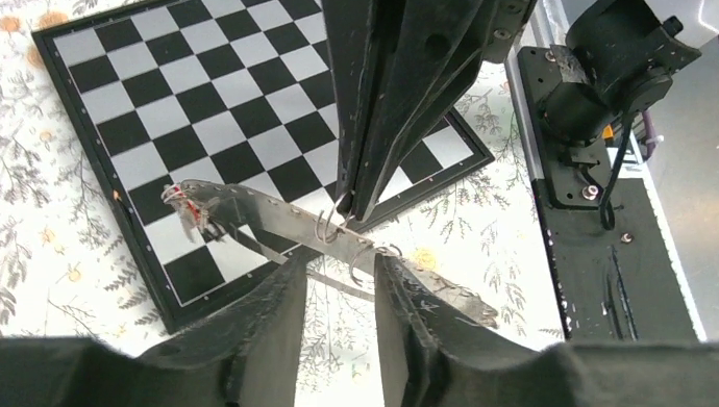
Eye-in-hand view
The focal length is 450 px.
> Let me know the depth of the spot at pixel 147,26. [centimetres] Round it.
43 centimetres
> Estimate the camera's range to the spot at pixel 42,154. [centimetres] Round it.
37 centimetres
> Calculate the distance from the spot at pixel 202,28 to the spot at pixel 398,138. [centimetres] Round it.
36 centimetres
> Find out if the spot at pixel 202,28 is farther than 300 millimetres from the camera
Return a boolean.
true
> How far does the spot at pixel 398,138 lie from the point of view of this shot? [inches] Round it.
6 inches
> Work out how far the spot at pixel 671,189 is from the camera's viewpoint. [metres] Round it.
0.47 metres
